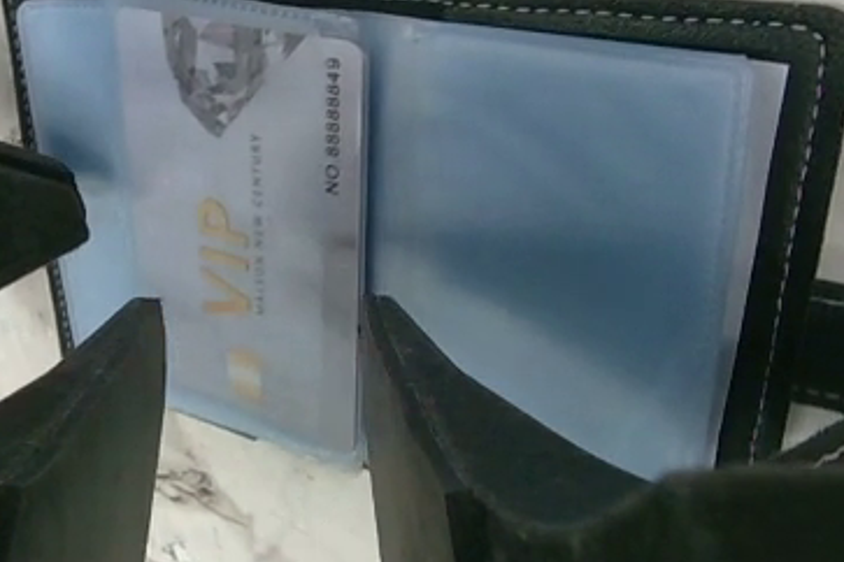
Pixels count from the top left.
If this photo were cut into a left photo and a right photo, which one, left or right, would the card holder at (805, 38) mostly be missing from?
(A) right (B) left
B
Would the centre of the photo get closer to the pale credit card at (240, 103) if the pale credit card at (240, 103) were nudged slightly rightward?
(A) yes (B) no
A
